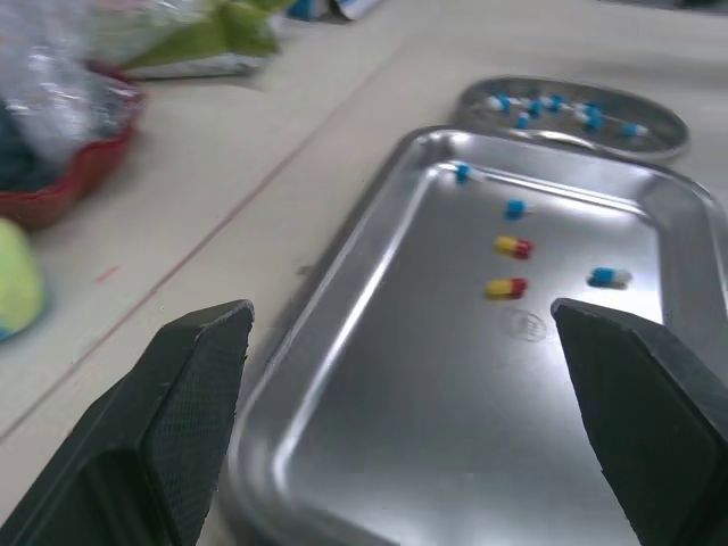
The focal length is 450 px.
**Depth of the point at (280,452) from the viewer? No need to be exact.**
I'd say 19 cm.

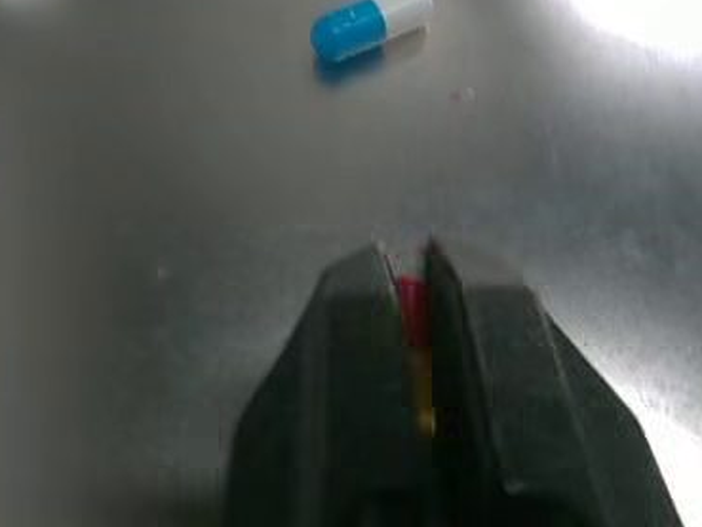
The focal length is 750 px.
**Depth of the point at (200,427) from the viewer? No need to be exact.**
I'd say 10 cm.

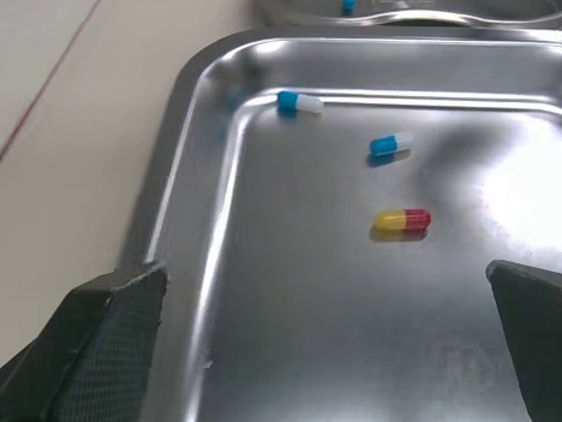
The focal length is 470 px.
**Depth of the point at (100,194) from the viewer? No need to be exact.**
I'd say 20 cm.

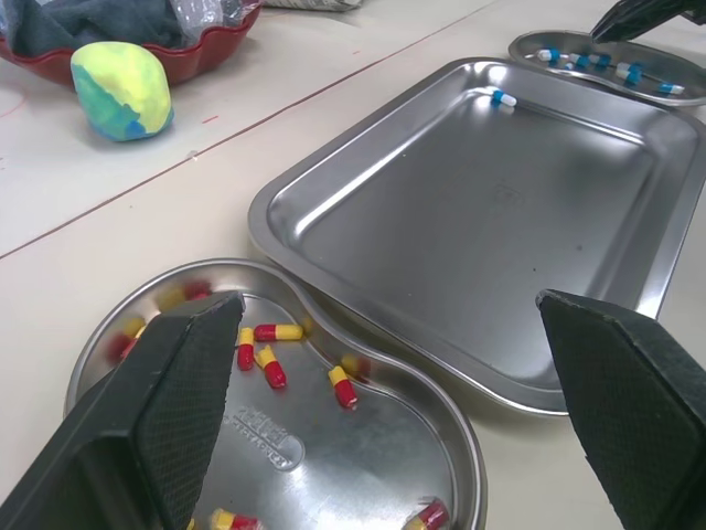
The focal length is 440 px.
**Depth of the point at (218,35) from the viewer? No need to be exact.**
I'd say 37 cm.

